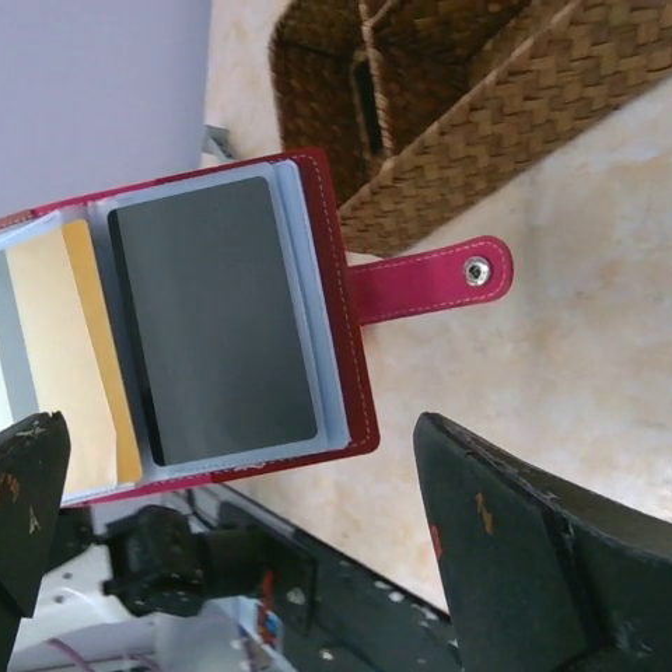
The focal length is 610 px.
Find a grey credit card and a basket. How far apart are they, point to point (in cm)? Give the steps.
Grey credit card: at (196, 238), depth ≈ 19.5 cm
Basket: at (438, 90), depth ≈ 37.3 cm
Gap across the image ≈ 18.1 cm
Depth gap = 37.3 - 19.5 = 17.8 cm
Total distance = √(gap across the image² + depth gap²) = √(18.1² + 17.8²) = 25.4 cm
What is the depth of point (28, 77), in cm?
77.6
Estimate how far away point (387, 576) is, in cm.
43.3
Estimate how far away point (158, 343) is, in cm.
19.4
